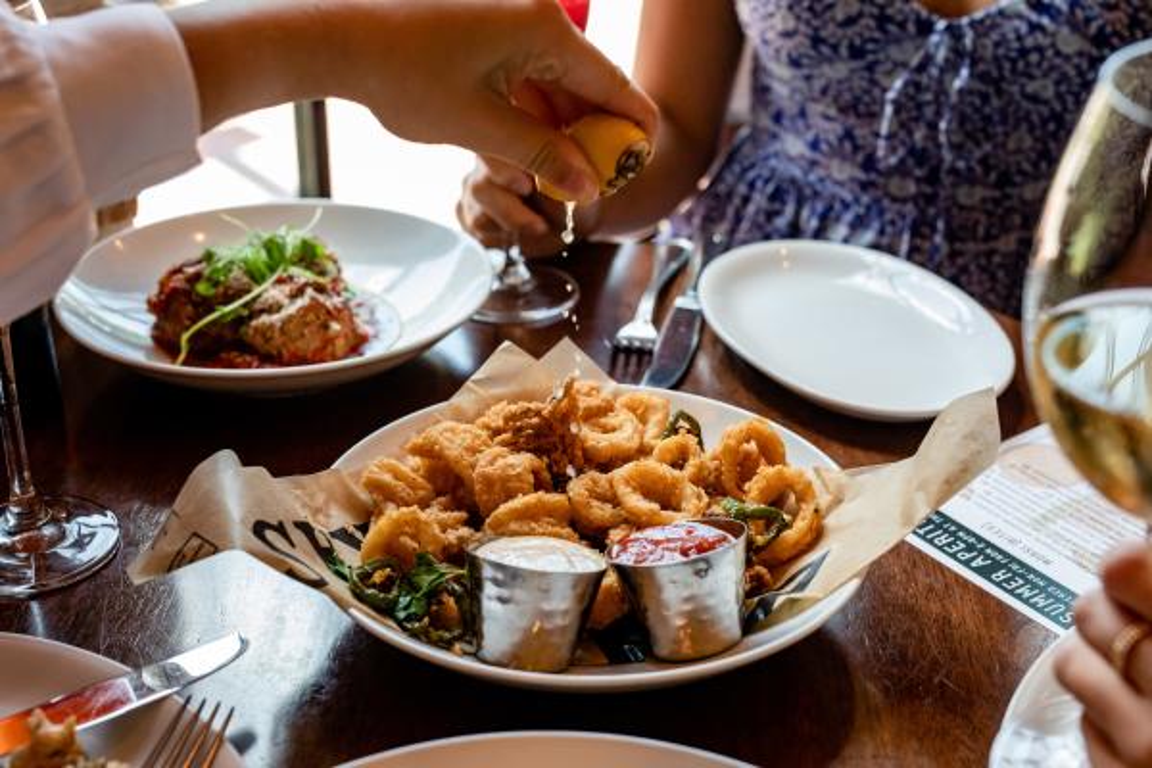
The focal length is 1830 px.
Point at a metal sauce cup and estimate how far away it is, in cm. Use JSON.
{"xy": [692, 598], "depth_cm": 79.6}
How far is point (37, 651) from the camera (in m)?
0.771
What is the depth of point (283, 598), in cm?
86.8
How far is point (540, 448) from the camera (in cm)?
92.5
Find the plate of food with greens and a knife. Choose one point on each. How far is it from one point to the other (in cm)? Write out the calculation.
Plate of food with greens: at (273, 296), depth: about 109.0 cm
Knife: at (680, 325), depth: about 114.6 cm
Difference in the image plane: about 24.6 cm
Depth difference = 114.6 - 109.0 = 5.6 cm
Total distance = sqrt(difference in the image plane^2 + depth difference^2) = sqrt(24.6^2 + 5.6^2) = 25.2 cm
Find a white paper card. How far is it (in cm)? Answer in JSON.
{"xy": [1028, 530], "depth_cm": 96.4}
